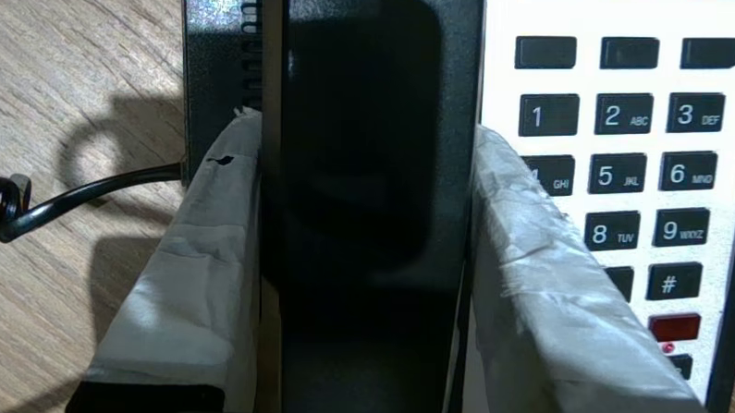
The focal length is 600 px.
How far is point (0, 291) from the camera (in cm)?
17.3
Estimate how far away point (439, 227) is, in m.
0.118
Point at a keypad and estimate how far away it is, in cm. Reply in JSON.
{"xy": [617, 169], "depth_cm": 15.6}
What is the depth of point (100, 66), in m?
0.174
